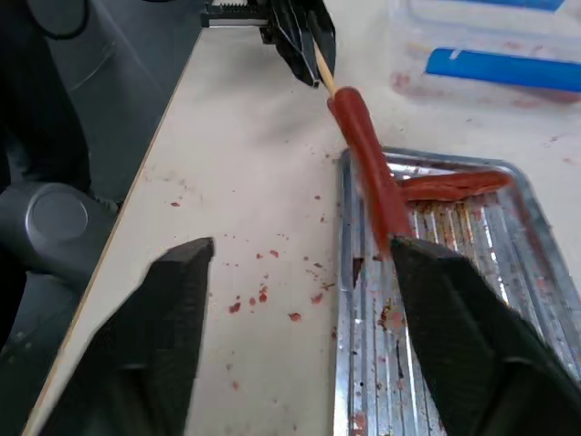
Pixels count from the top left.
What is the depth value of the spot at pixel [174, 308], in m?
0.068
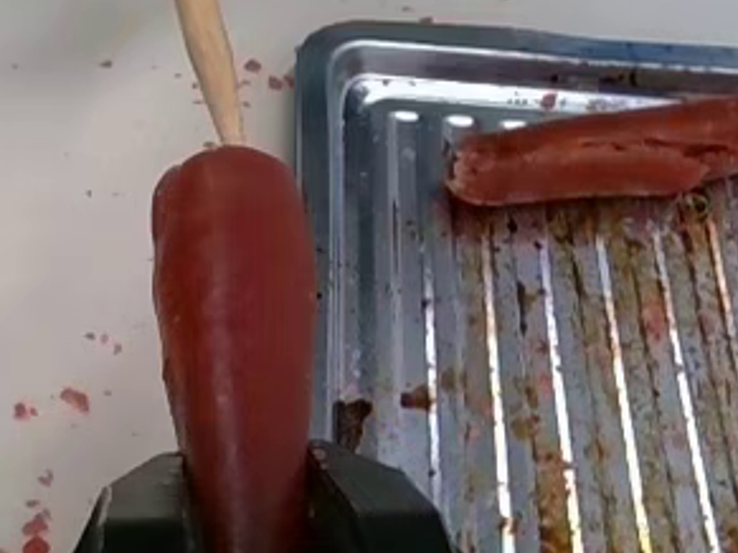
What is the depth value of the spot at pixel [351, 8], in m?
0.255
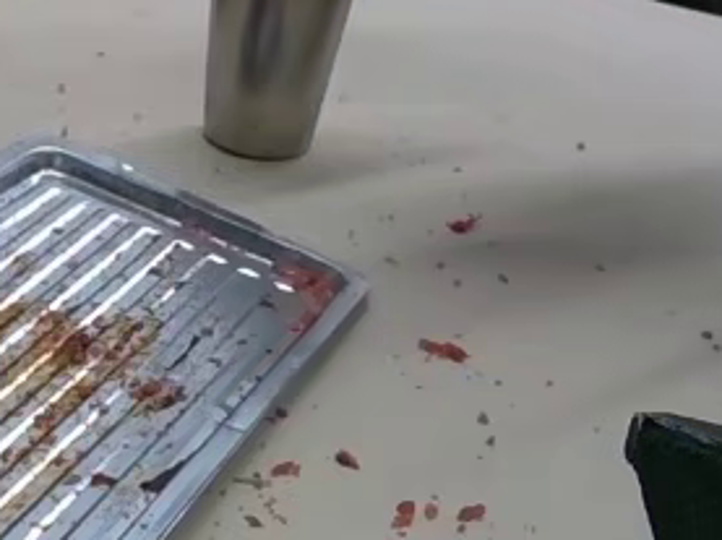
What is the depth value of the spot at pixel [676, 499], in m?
0.097
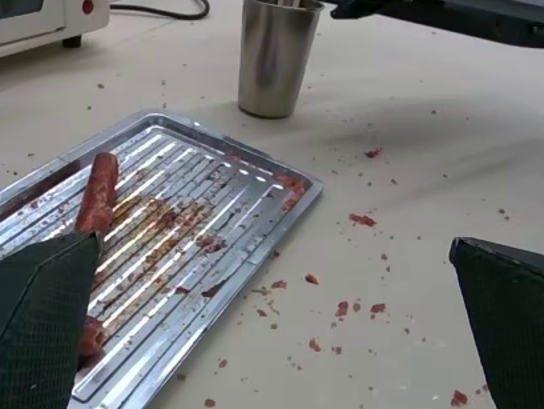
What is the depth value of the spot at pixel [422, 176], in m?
0.378
